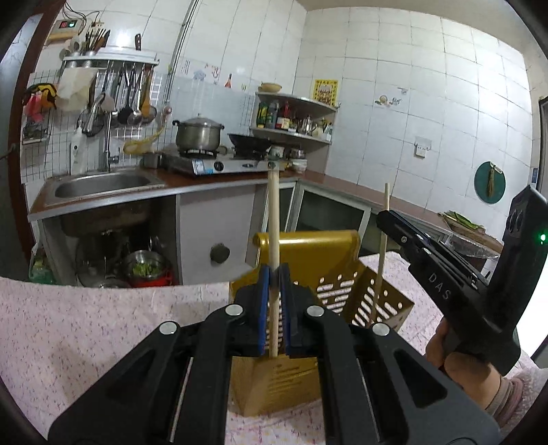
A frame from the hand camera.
pixel (233, 333) depth (metres):
0.07
pixel (219, 261) z-depth (metres):
1.21
more distant of pixel (106, 323) / pixel (396, 282):
pixel (396, 282)
pixel (303, 113) distance to camera (metres):
1.79
camera depth of pixel (389, 152) (metres):
1.54
distance camera to pixel (432, 97) (metres):
1.17
